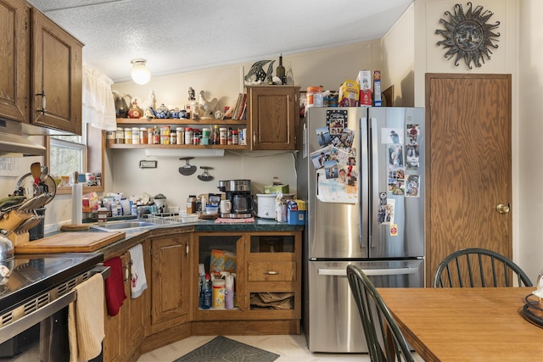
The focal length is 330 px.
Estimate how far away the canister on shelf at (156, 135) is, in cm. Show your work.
Edge pixels: (155, 125), (157, 144)
True size ≈ 17.1 cm
Size in the image = √((157 − 155)² + (144 − 125)²) = 19 px
Depth = focal length × true size ÷ size in the image = 330 × 17.1 ÷ 19 = 297.0 cm
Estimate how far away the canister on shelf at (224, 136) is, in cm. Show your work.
Edge pixels: (223, 127), (223, 144)
True size ≈ 16.2 cm
Size in the image = 144 − 127 = 17 px
Depth = focal length × true size ÷ size in the image = 330 × 16.2 ÷ 17 = 314.5 cm
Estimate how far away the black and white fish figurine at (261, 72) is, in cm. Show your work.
Edge pixels: (244, 76), (272, 76)
True size ≈ 26.0 cm
Size in the image = 272 − 244 = 28 px
Depth = focal length × true size ÷ size in the image = 330 × 26.0 ÷ 28 = 306.4 cm
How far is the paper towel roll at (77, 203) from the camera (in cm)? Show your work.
Edge pixels: (77, 183), (76, 224)
True size ≈ 28.6 cm
Size in the image = √((77 − 76)² + (224 − 183)²) = 41 px
Depth = focal length × true size ÷ size in the image = 330 × 28.6 ÷ 41 = 230.2 cm
